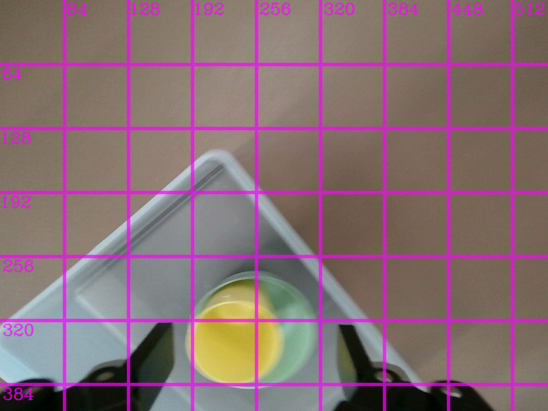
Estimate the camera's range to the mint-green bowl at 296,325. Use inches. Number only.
13.8
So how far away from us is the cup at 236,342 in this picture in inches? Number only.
11.7
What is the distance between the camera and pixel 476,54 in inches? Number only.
12.8
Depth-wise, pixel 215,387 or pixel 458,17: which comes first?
pixel 458,17
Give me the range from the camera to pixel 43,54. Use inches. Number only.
11.8
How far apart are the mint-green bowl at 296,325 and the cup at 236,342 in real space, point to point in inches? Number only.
3.1
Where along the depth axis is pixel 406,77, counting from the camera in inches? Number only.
12.8
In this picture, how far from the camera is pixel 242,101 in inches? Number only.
12.6
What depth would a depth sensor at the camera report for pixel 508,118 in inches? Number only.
13.5
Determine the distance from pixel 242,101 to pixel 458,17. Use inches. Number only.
8.8
